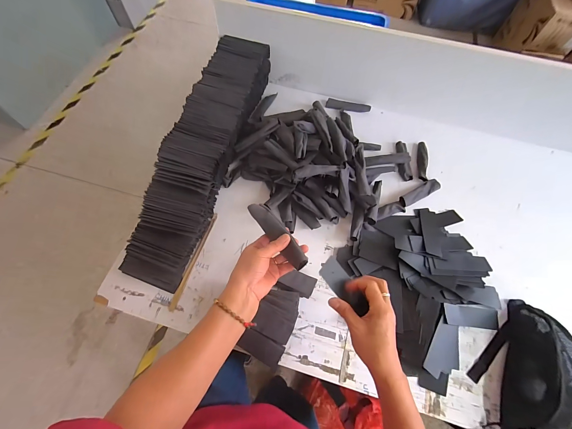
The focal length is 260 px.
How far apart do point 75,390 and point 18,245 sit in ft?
3.146

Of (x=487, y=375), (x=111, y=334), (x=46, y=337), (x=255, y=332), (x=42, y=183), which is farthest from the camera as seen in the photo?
(x=42, y=183)

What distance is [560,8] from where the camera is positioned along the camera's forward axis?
1673mm

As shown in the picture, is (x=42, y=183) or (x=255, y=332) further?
(x=42, y=183)

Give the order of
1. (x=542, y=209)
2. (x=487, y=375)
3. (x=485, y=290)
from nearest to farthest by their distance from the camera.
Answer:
(x=487, y=375)
(x=485, y=290)
(x=542, y=209)

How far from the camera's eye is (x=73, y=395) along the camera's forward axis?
122.3 cm

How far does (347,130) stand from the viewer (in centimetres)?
83.1

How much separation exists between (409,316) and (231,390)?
434 millimetres

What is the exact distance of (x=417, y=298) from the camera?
63.5 centimetres

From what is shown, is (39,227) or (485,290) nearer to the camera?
(485,290)

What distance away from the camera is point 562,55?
186.7cm

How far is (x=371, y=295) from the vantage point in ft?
1.299

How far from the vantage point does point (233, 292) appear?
387mm

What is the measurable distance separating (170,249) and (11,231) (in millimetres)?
1657

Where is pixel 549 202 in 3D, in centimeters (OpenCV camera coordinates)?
(105.4, -4.9, 104.3)

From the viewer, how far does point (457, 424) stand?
0.566 metres

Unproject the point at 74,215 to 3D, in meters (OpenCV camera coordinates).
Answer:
(-1.327, 0.003, 1.639)

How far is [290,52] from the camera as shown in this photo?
3.113 feet

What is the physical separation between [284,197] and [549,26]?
2363mm

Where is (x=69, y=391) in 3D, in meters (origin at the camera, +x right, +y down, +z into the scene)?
(-1.017, 0.832, 1.229)

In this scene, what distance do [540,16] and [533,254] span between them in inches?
72.67

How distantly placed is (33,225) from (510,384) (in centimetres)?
232.3
